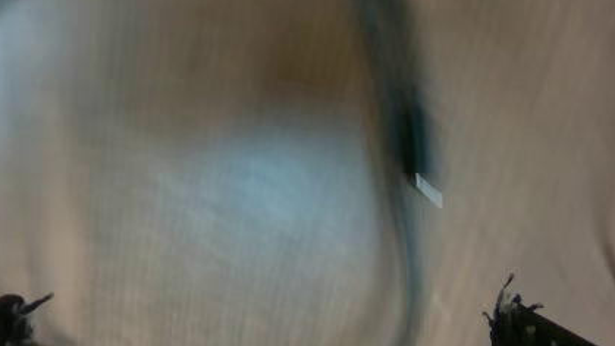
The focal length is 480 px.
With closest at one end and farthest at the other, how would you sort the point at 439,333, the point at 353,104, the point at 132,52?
the point at 132,52, the point at 353,104, the point at 439,333

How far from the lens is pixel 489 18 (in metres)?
0.16

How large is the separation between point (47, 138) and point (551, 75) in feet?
0.56

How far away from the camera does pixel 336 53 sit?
0.494ft

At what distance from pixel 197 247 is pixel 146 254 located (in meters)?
0.02

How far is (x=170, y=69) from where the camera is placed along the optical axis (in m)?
0.14

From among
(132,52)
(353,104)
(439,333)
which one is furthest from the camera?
(439,333)

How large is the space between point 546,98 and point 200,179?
124 millimetres

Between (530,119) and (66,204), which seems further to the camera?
(530,119)

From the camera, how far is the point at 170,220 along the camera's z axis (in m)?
0.16

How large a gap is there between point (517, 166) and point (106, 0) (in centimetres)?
15.1

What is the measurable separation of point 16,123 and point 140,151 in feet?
0.12

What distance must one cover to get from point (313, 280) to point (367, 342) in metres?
0.04

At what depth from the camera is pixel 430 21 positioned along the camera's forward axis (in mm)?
154

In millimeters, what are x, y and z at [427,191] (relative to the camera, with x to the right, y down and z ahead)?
(43, 6, 177)

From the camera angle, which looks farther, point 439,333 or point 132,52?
point 439,333

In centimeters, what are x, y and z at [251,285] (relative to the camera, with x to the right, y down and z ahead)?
(-2.1, 4.1, 17.6)

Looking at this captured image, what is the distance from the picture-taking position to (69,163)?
145 mm

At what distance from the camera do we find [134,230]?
0.16 meters

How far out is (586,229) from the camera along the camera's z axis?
201 mm

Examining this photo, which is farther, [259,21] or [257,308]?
[257,308]

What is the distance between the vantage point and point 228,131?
6.01 inches

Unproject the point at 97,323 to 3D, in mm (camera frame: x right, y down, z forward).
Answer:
(-76, 55, 168)
